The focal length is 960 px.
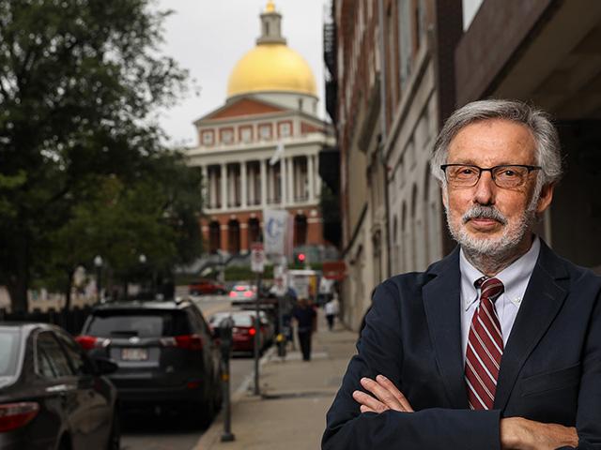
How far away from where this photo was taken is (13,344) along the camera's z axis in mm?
7380

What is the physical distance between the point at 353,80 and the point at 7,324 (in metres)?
38.6

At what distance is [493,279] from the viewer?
264 cm

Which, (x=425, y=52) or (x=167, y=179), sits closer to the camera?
(x=425, y=52)

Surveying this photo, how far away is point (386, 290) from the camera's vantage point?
2.81 meters

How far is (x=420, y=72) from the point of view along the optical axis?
19362 millimetres

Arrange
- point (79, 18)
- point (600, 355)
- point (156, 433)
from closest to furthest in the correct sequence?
point (600, 355) < point (156, 433) < point (79, 18)

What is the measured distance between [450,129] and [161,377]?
34.5ft

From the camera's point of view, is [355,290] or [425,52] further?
[355,290]

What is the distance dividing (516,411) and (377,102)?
30.0m

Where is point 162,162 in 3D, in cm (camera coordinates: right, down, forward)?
(-527, -239, 3675)

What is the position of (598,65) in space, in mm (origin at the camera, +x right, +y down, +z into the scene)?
(3954, -2124, 12568)

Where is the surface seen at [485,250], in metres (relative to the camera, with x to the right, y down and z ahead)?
(0.51, 0.07, 2.60)

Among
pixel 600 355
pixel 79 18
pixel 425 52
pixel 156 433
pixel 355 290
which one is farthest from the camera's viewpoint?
pixel 355 290

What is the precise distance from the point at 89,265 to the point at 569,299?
6243 cm

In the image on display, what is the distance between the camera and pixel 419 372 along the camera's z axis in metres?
2.60

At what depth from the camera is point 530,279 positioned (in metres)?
2.60

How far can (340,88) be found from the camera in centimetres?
6080

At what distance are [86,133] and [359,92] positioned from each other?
41.3ft

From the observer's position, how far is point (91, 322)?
1339cm

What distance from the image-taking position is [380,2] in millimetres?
26963

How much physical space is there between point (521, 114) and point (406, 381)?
0.83 m
